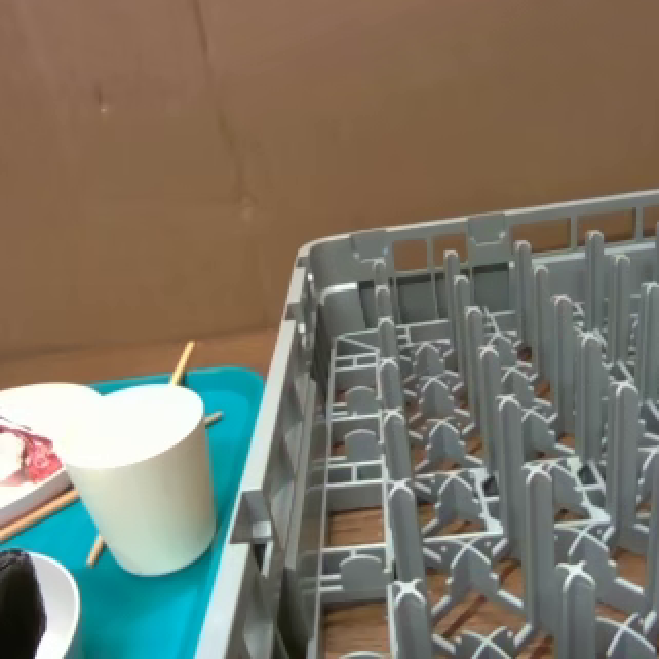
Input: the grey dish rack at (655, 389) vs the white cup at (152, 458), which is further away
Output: The grey dish rack is further away.
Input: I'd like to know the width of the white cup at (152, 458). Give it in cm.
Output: Just about 6 cm.
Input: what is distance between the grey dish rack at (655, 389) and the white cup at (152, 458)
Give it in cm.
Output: Close to 30 cm.
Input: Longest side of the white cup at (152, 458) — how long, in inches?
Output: I'd put the white cup at (152, 458) at 4 in.
